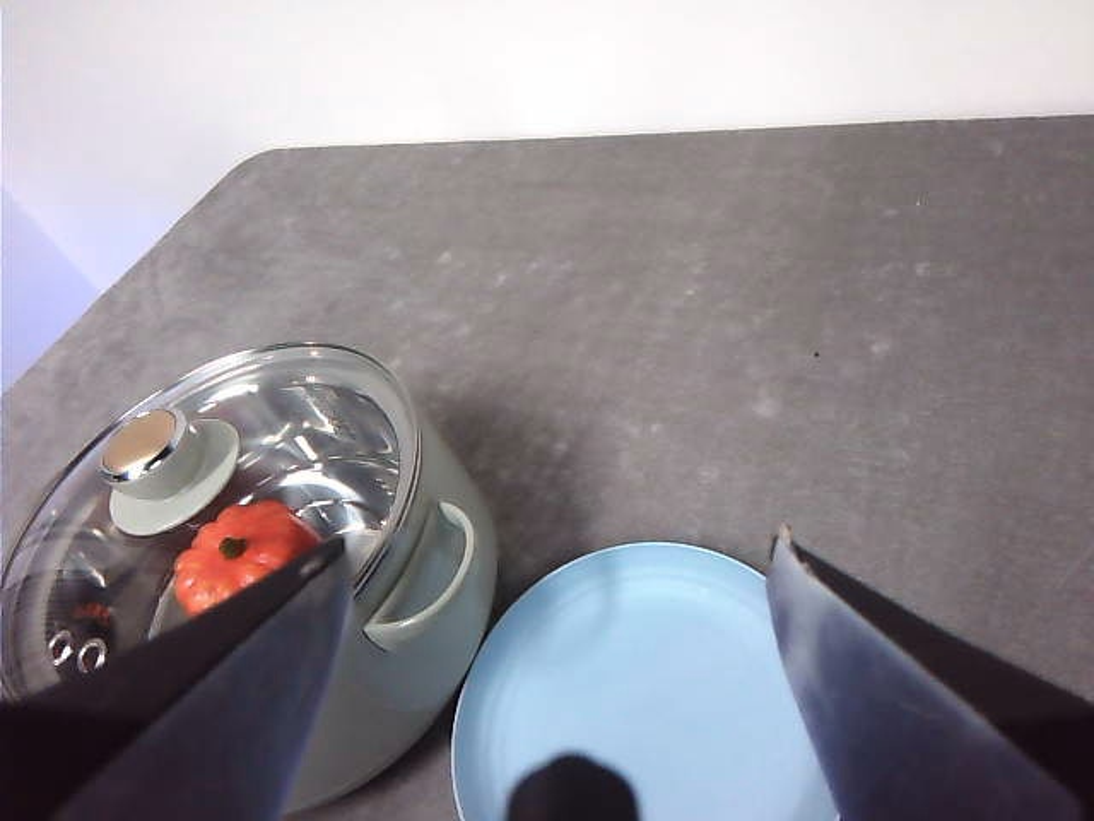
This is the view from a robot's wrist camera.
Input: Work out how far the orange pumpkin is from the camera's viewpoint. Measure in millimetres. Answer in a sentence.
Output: The image puts the orange pumpkin at a depth of 415 mm.
